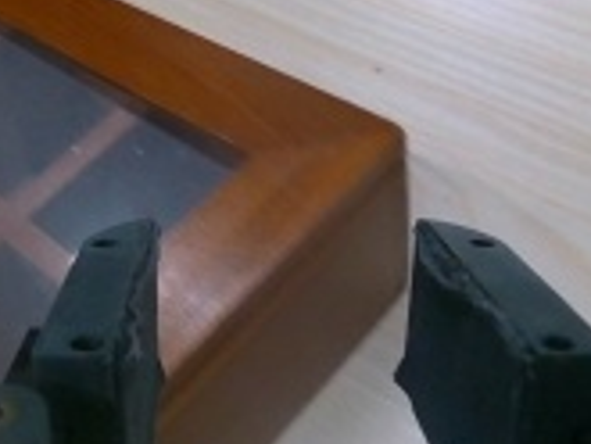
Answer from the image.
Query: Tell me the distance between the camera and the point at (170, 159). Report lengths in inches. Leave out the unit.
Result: 7.3
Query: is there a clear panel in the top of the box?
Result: Yes, the top has a see-through panel set in a frame.
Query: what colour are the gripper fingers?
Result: The gripper fingers are a dark grey, close to black.
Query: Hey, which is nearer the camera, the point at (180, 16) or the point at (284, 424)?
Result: point at (284, 424)
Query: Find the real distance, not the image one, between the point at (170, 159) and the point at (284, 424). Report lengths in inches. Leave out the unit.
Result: 2.8
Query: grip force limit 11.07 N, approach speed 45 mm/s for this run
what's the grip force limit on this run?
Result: The grip force limit is 11.07 N.
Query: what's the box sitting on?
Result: It's sitting on a pale surface with a wood-grain look.
